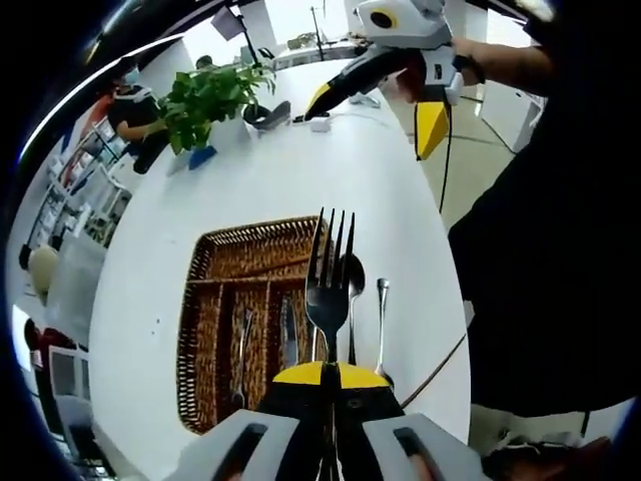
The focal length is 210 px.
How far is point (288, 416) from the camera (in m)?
0.06
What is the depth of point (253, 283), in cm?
29.0
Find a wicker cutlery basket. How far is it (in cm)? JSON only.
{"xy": [247, 266], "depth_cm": 34.8}
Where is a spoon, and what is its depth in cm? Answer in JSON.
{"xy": [384, 285], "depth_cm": 30.9}
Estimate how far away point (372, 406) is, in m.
0.06
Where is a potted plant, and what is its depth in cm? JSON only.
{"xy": [183, 107], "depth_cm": 34.9}
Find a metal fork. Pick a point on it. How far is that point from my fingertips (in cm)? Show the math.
Where the fingertips would meet: pixel (328, 340), depth: about 12.4 cm
Metal fork: pixel (326, 293), depth: about 13.1 cm
Forward = object depth - fingertip depth = 13.1 - 12.4 = 0.7 cm
Right of the fingertips: about -0.1 cm
Down from the fingertips: about -2.9 cm
Total distance = sqrt(forward^2 + right^2 + down^2) = sqrt(0.7^2 + (-0.1)^2 + (-2.9)^2) = 3.0 cm
